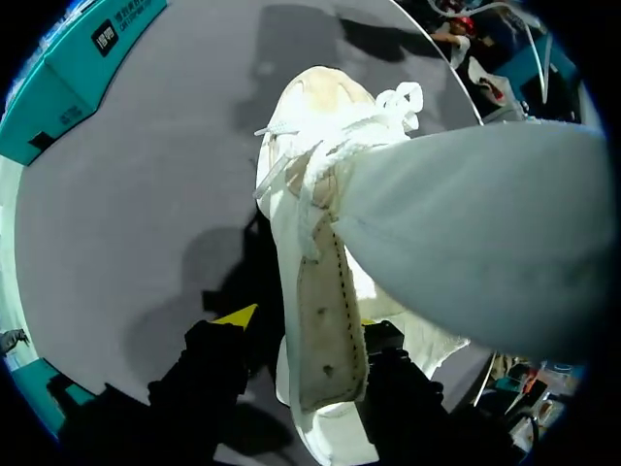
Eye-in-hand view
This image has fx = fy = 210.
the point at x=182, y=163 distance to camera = 147 mm
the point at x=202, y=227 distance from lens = 147 mm
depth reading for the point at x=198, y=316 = 141 mm
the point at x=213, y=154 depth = 152 mm
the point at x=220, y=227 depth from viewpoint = 150 mm
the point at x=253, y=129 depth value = 160 mm
